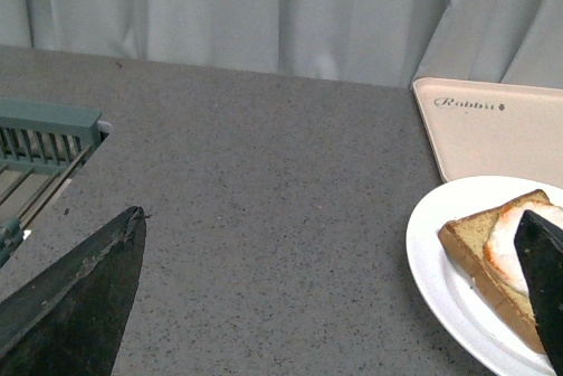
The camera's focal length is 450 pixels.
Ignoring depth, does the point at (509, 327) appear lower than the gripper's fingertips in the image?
yes
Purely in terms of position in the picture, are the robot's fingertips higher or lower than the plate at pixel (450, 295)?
higher
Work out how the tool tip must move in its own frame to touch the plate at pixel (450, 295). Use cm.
right by 11.7, down by 20.3, forward by 15.7
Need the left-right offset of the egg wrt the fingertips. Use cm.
right by 16.2
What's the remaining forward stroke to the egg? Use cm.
18.1
